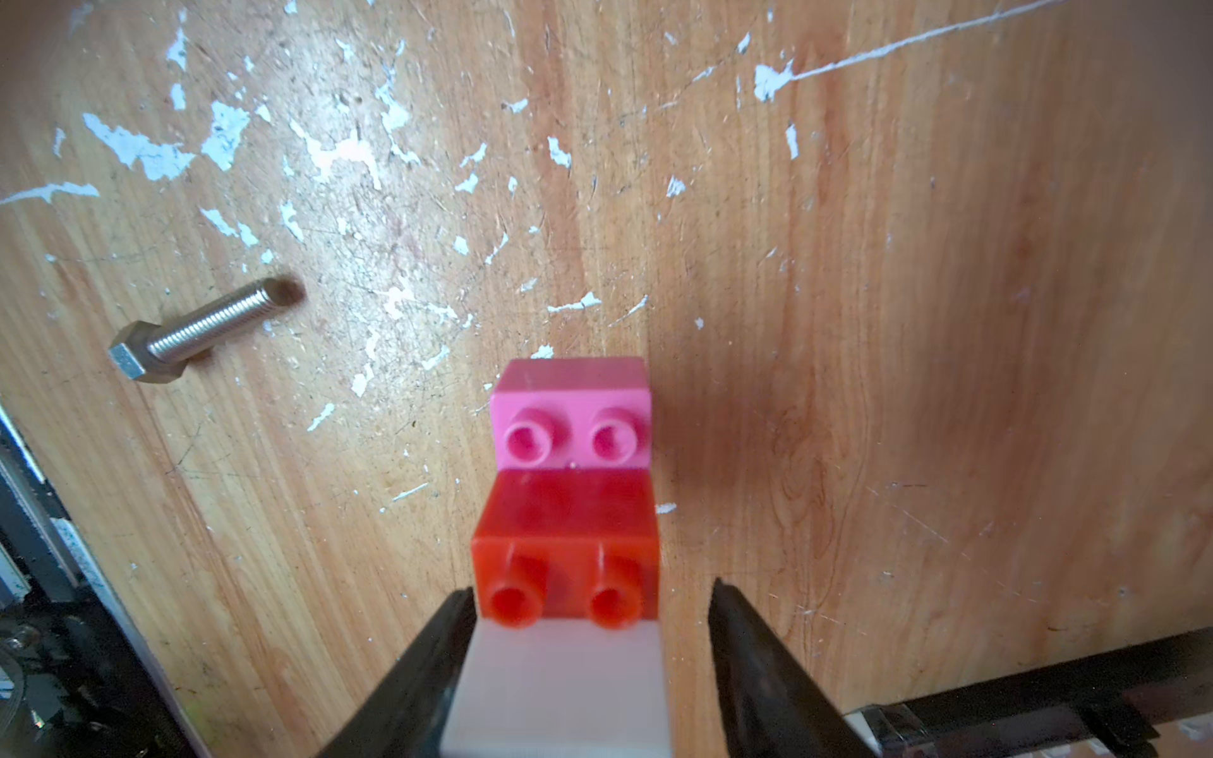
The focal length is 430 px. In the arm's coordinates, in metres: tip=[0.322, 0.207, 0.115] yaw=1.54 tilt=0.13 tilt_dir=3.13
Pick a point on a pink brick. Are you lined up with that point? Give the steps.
Pink brick: at (570, 409)
Where the gripper would land: (597, 412)
Error right in the picture ≈ -0.005 m
Error up in the picture ≈ 0.045 m
Picture right, in the arm's axes = (cos(yaw), sin(yaw)) = (cos(1.54), sin(1.54)) = (0.031, 1.000)
Picture up, in the arm's axes = (-sin(yaw), cos(yaw)) = (-1.000, 0.031)
Move = error right × picture right + error up × picture up = -0.005 × (0.031, 1.000) + 0.045 × (-1.000, 0.031) = (-0.045, -0.004) m
New position = tip + move = (0.322, 0.207) + (-0.045, -0.004) = (0.277, 0.203) m
Length of the move = √((-0.045)² + (-0.004)²) = 0.045 m
Lined up (within 0.02 m)? 0.045 ≥ 0.02, so no
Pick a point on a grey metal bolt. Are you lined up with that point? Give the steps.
Grey metal bolt: at (149, 348)
Where the gripper would land: (597, 412)
Error right in the picture ≈ -0.178 m
Error up in the picture ≈ 0.031 m
Picture right, in the arm's axes = (cos(yaw), sin(yaw)) = (cos(1.54), sin(1.54)) = (0.031, 1.000)
Picture up, in the arm's axes = (-sin(yaw), cos(yaw)) = (-1.000, 0.031)
Move = error right × picture right + error up × picture up = -0.178 × (0.031, 1.000) + 0.031 × (-1.000, 0.031) = (-0.037, -0.177) m
New position = tip + move = (0.322, 0.207) + (-0.037, -0.177) = (0.285, 0.030) m
Length of the move = √((-0.037)² + (-0.177)²) = 0.181 m
Lined up (within 0.02 m)? 0.181 ≥ 0.02, so no
